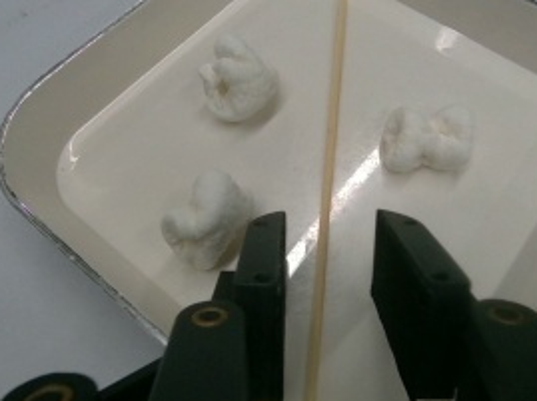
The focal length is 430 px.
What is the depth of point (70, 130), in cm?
13.6
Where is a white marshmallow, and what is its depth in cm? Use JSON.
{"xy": [240, 78], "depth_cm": 12.7}
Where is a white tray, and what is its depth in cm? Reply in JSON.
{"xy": [112, 136], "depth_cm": 13.9}
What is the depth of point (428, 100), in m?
0.14
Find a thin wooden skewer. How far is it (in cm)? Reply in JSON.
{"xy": [318, 292], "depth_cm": 11.8}
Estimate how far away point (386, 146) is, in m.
0.13
